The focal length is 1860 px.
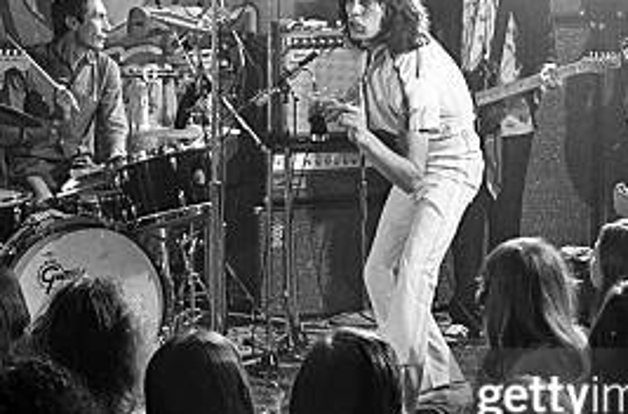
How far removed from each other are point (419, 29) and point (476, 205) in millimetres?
2566

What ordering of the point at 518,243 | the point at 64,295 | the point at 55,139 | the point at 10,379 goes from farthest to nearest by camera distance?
the point at 55,139, the point at 518,243, the point at 64,295, the point at 10,379

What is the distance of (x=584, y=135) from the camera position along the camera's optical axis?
9.75 meters

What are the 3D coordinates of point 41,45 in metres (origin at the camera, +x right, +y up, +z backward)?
(-1.45, 0.86, -9.92)

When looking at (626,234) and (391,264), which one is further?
(391,264)

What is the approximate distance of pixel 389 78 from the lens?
708 centimetres

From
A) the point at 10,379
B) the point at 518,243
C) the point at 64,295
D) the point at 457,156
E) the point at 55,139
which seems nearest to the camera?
the point at 10,379

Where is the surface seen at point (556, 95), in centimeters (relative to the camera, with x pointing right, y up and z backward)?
(126, 58, -965)

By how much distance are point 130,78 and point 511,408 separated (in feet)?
19.6

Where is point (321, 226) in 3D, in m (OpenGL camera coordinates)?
(0.04, -0.10, -9.29)

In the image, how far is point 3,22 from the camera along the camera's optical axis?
9.87 meters

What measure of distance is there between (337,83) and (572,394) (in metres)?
5.07

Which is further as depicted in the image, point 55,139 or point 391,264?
point 55,139

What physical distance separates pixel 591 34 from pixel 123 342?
5.97 metres

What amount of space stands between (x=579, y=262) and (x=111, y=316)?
14.8 ft

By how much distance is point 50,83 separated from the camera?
26.4 feet

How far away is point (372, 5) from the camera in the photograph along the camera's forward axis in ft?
23.0

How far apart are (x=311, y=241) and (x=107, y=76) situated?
4.31ft

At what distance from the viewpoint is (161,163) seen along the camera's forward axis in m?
7.79

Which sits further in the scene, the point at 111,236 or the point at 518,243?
the point at 111,236

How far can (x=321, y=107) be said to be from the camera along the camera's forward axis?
7.45 meters

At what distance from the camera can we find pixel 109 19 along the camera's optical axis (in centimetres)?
993

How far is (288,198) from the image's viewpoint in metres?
8.53
